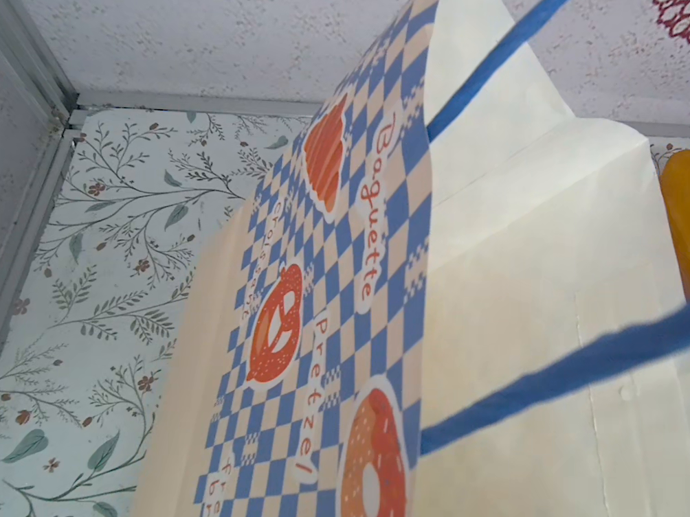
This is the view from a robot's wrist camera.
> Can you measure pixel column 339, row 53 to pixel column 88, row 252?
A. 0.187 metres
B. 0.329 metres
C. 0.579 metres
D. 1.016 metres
B.
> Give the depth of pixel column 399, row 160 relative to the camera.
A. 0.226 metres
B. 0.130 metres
B.
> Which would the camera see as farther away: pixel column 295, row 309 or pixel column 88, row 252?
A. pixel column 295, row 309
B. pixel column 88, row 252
B.
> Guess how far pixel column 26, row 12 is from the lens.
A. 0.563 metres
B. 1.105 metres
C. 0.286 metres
A.
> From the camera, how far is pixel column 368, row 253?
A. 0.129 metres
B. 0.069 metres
A.
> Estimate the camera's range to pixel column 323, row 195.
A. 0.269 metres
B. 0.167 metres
B.
